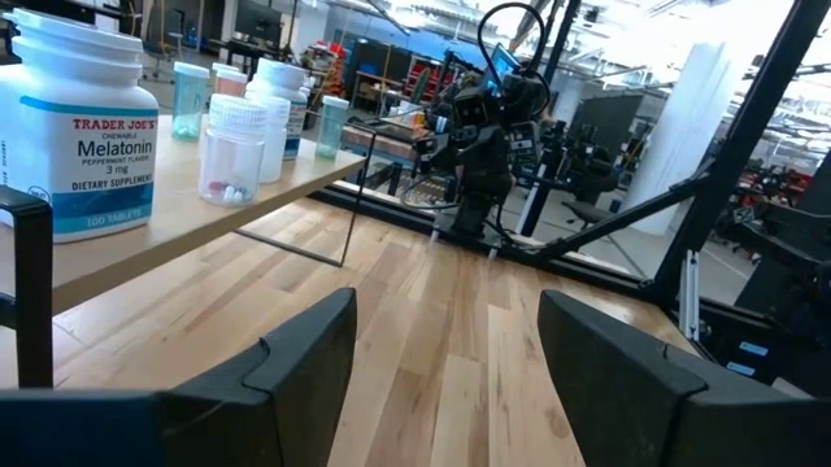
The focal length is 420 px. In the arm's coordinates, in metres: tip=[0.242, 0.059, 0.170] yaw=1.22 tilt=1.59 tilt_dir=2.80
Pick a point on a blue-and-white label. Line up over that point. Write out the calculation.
Blue-and-white label: pixel (91, 175)
Where the gripper would land: below the image
Error right in the image ≈ -0.142 m
Error up in the image ≈ 0.066 m
Image right, in the arm's axes = (cos(yaw), sin(yaw)) = (cos(1.22), sin(1.22)) = (0.344, 0.939)
Image up, in the arm's axes = (-sin(yaw), cos(yaw)) = (-0.939, 0.344)
Move = error right × image right + error up × image up = -0.142 × (0.344, 0.939) + 0.066 × (-0.939, 0.344) = (-0.111, -0.111) m
New position = tip + move = (0.242, 0.059) + (-0.111, -0.111) = (0.131, -0.052) m
Distance to move = √((-0.111)² + (-0.111)²) = 0.157 m
Lined up before the move (within 0.02 m)? 0.157 ≥ 0.02, so no
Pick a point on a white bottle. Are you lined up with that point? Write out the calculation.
White bottle: pixel (79, 114)
Where the gripper would land: below the image
Error right in the image ≈ -0.144 m
Error up in the image ≈ 0.062 m
Image right, in the arm's axes = (cos(yaw), sin(yaw)) = (cos(1.22), sin(1.22)) = (0.344, 0.939)
Image up, in the arm's axes = (-sin(yaw), cos(yaw)) = (-0.939, 0.344)
Move = error right × image right + error up × image up = -0.144 × (0.344, 0.939) + 0.062 × (-0.939, 0.344) = (-0.108, -0.114) m
New position = tip + move = (0.242, 0.059) + (-0.108, -0.114) = (0.134, -0.055) m
Distance to move = √((-0.108)² + (-0.114)²) = 0.157 m
Lined up (within 0.02 m)? 0.157 ≥ 0.02, so no
